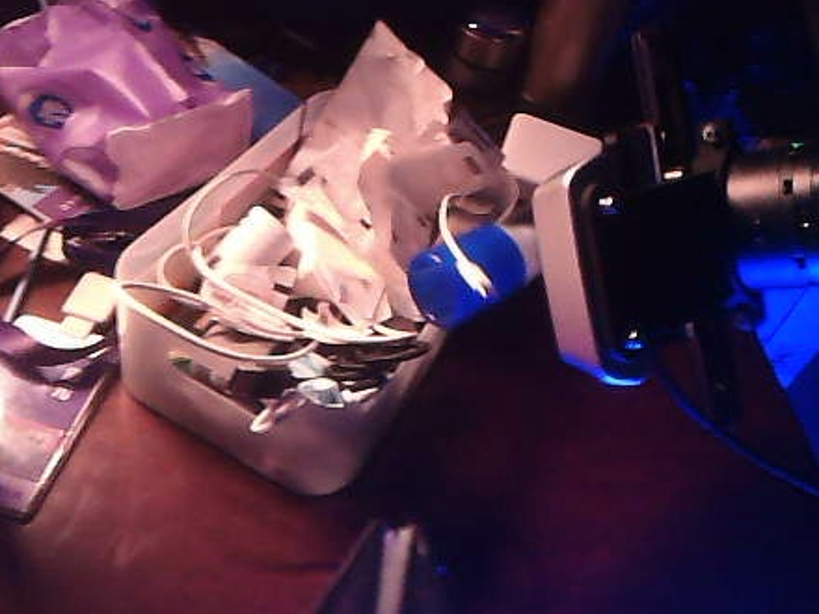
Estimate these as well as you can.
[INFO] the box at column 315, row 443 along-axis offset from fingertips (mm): 237
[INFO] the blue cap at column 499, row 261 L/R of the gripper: right
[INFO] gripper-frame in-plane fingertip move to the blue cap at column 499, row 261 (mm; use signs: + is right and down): 17, 123
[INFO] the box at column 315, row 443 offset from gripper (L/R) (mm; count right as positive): -72
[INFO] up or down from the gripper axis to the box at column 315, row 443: down
